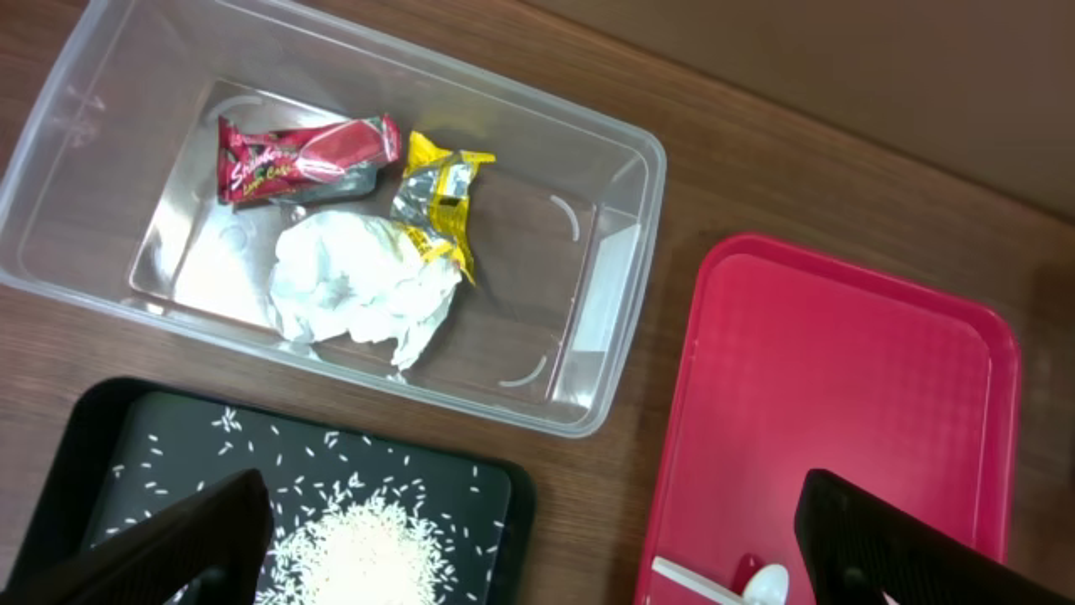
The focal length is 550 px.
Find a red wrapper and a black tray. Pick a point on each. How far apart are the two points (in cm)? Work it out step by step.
Red wrapper: at (277, 162), depth ≈ 34.8 cm
Black tray: at (98, 498), depth ≈ 33.1 cm
Difference across the image ≈ 23.4 cm
Depth difference = 34.8 - 33.1 = 1.7 cm
Total distance = sqrt(difference across the image^2 + depth difference^2) = sqrt(23.4^2 + 1.7^2) = 23.5 cm
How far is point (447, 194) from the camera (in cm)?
35.0
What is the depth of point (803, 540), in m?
0.094
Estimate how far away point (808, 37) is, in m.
0.385
